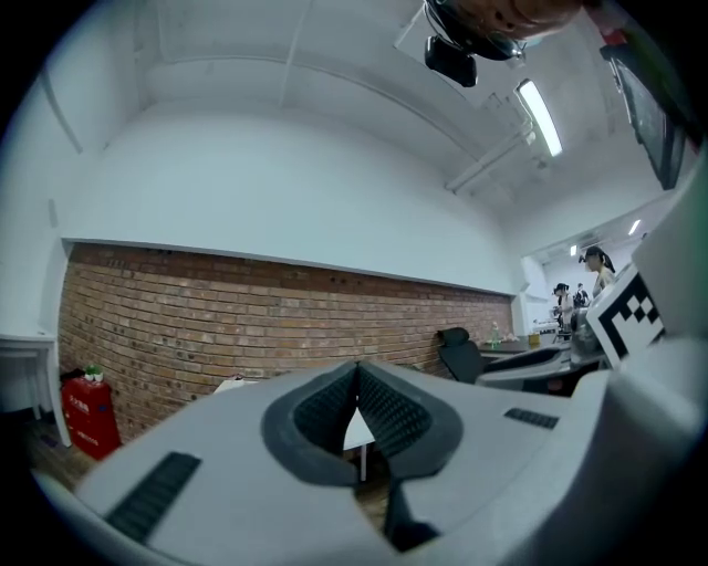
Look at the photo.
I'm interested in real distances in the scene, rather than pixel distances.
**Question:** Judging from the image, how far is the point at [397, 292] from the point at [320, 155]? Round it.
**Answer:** 123cm.

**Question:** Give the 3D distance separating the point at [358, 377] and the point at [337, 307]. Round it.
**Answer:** 95cm.

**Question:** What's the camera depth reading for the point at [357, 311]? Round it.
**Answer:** 109cm.

